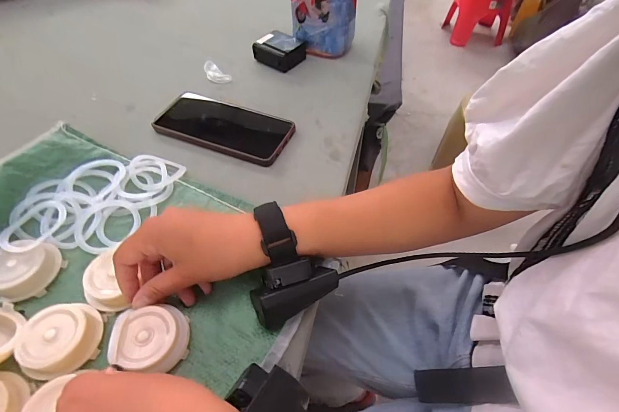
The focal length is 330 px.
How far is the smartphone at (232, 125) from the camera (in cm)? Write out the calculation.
Edge pixels: (162, 112), (285, 147)
Actual span parallel to the image plane ≈ 16.3 cm
Span in the image = √((285 − 162)² + (147 − 112)²) = 128 px
Depth = focal length × actual span ÷ span in the image = 330 × 16.3 ÷ 128 = 42.0 cm
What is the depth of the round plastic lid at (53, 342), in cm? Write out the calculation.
Edge pixels: (14, 342), (101, 342)
Actual span parallel to the image plane ≈ 6.8 cm
Span in the image = 101 − 14 = 87 px
Depth = focal length × actual span ÷ span in the image = 330 × 6.8 ÷ 87 = 25.8 cm
